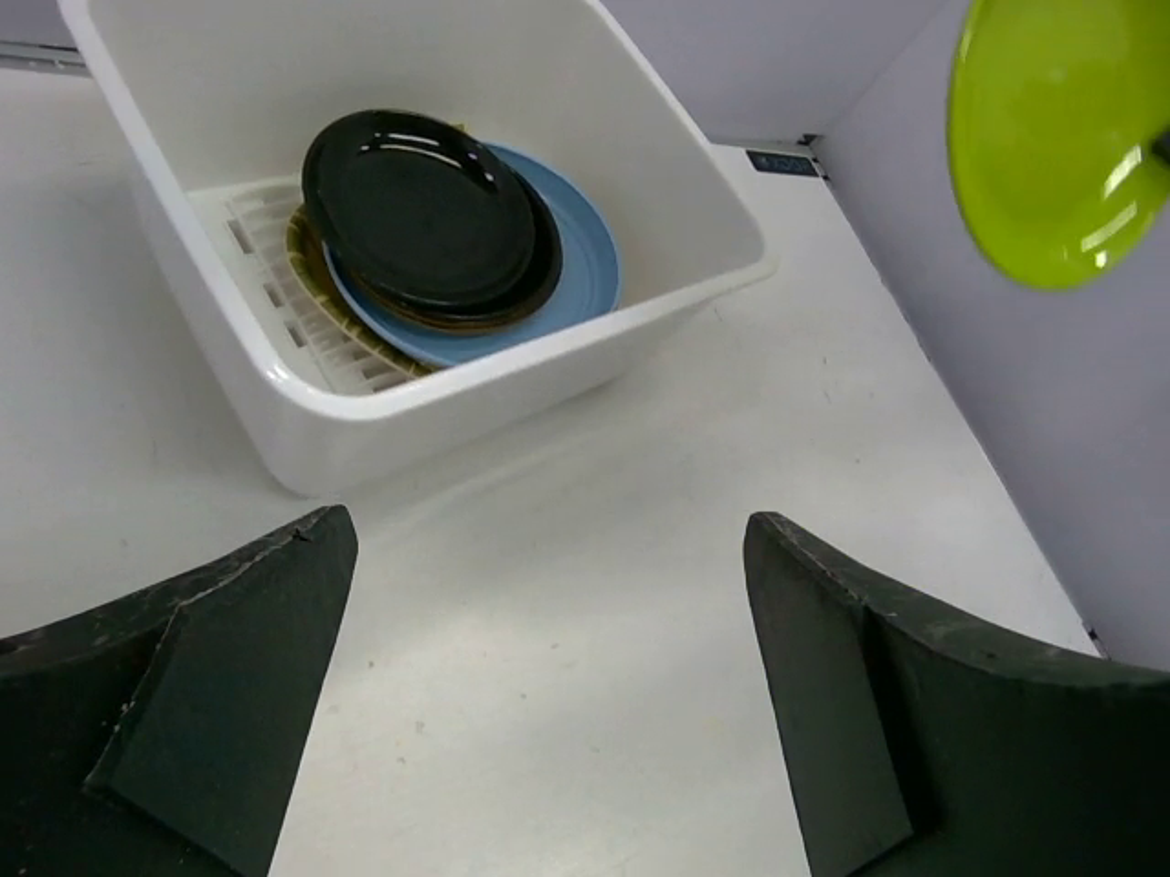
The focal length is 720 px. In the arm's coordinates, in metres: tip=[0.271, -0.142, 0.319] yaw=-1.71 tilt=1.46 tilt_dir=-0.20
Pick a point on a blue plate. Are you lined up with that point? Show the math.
Blue plate: at (587, 293)
Where the gripper would land if lowered vertically: (321, 747)
Gap right in the image ~ 0.114 m
Gap up in the image ~ 0.292 m
Image right, in the arm's axes = (cos(yaw), sin(yaw)) = (cos(-1.71), sin(-1.71)) = (-0.139, -0.990)
Image up, in the arm's axes = (-sin(yaw), cos(yaw)) = (0.990, -0.139)
Move = gap right * image right + gap up * image up = 0.114 * (-0.139, -0.990) + 0.292 * (0.990, -0.139) = (0.273, -0.153) m
Goal = tip + move = (0.271, -0.142) + (0.273, -0.153) = (0.544, -0.295) m
Length of the move = sqrt(0.273**2 + (-0.153)**2) = 0.313 m
Lined up (within 0.02 m)? 0.313 >= 0.02, so no
